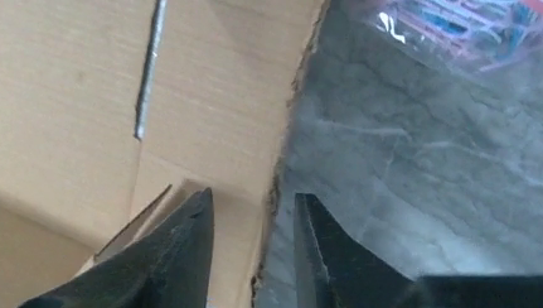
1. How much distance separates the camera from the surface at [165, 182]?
23.2 cm.
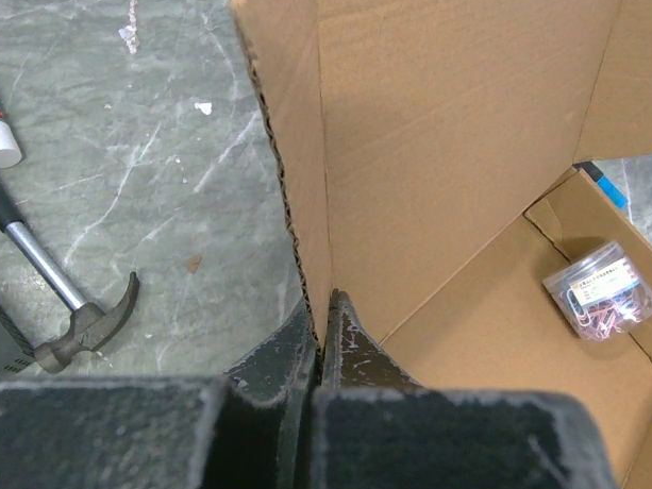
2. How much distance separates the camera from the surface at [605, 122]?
29.8 cm.
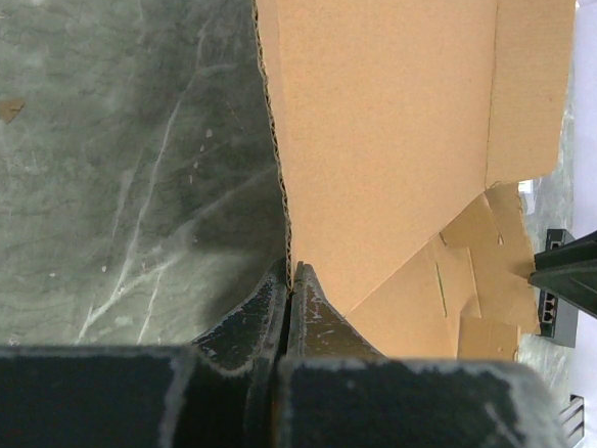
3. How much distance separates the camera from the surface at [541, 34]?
31.2 cm.
